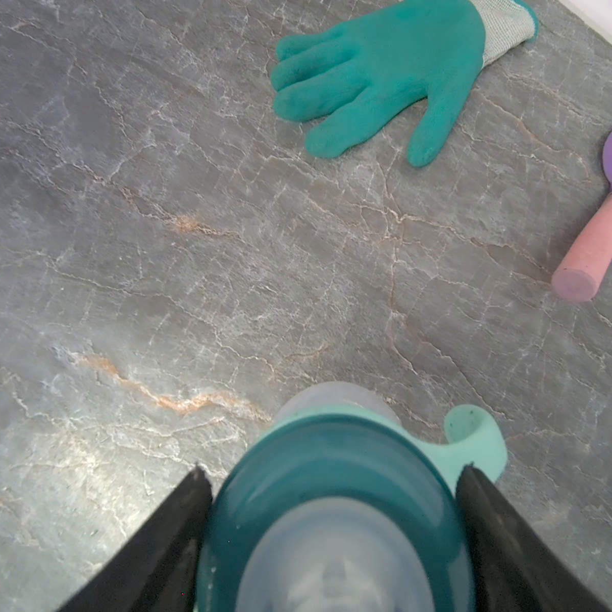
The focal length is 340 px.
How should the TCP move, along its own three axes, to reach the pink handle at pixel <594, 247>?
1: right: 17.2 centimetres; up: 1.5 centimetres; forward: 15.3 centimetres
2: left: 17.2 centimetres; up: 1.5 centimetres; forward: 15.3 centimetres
1
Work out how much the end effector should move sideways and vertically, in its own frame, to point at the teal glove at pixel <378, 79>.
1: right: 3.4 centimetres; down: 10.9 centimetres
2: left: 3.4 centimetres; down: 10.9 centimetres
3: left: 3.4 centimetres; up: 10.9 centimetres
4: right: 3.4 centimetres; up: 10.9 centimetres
4
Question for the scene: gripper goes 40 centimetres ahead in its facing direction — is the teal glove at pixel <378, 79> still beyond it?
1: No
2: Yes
1
